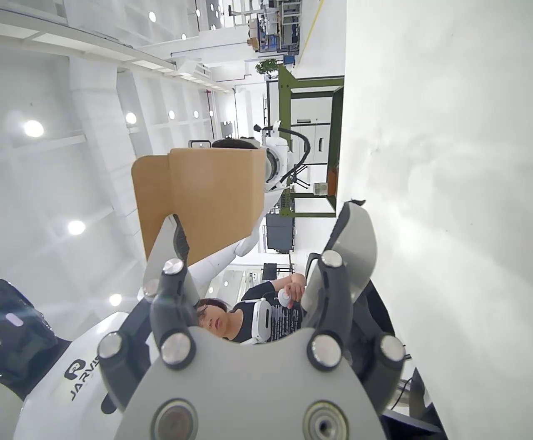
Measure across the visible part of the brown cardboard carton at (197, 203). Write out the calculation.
Physical span ≈ 9.1 cm
Opposite edges: (197, 261), (198, 148)
Span in the image = √((198 − 197)² + (261 − 148)²) = 113 px
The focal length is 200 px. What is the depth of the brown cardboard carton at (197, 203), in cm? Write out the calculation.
Depth = focal length × physical span ÷ span in the image = 200 × 9.1 ÷ 113 = 16.1 cm
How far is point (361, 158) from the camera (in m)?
0.419
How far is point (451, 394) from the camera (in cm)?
18.4
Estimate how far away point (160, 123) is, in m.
4.432
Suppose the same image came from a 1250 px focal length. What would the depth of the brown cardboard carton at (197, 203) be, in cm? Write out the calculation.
Depth = focal length × physical span ÷ span in the image = 1250 × 9.1 ÷ 113 = 100.7 cm
